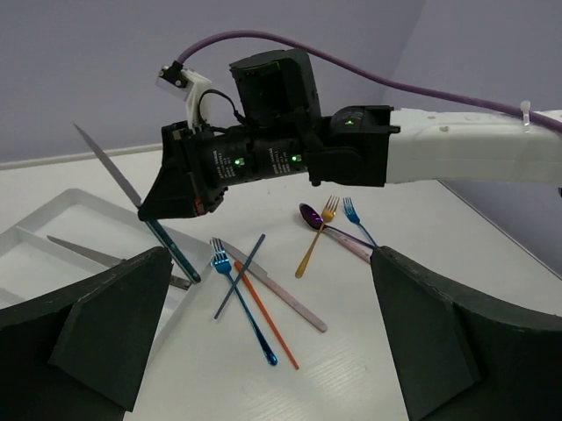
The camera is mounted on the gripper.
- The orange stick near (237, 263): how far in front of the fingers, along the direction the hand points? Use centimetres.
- Something like 20.4 centimetres.
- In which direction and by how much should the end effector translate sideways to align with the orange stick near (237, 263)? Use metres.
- Should be 0.067 metres left.
